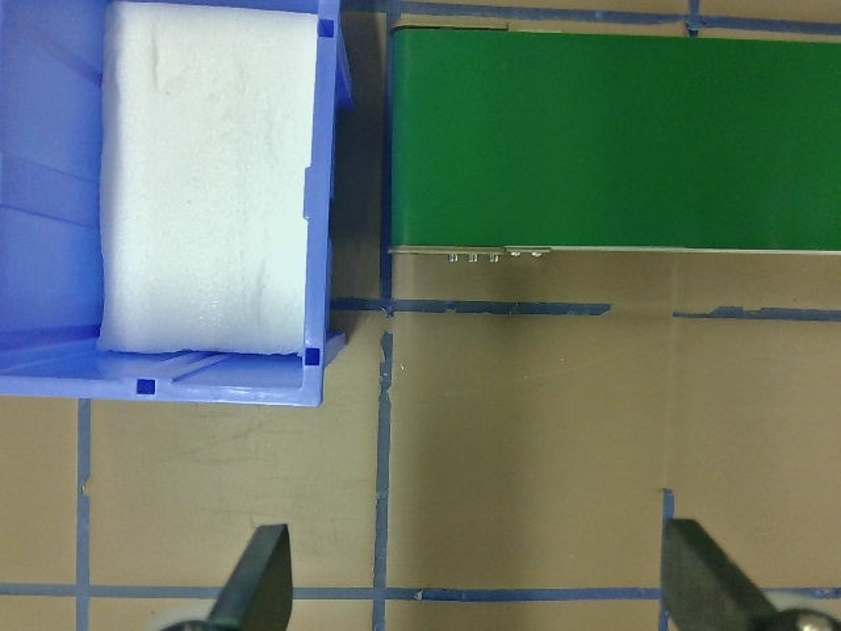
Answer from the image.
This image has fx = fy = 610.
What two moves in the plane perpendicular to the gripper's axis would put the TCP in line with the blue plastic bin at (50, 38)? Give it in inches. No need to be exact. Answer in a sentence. The alignment correction needed for the blue plastic bin at (50, 38) in the gripper's own frame is 10 in to the left and 8 in up.
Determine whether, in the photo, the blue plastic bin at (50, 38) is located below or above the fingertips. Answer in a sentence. In the photo, the blue plastic bin at (50, 38) is above the fingertips.
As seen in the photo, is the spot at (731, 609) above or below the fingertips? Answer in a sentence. The spot at (731, 609) appears below the fingertips in the photo.
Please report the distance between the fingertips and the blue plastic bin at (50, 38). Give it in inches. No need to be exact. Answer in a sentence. The gap between the jaw tips and the blue plastic bin is about 16 in.
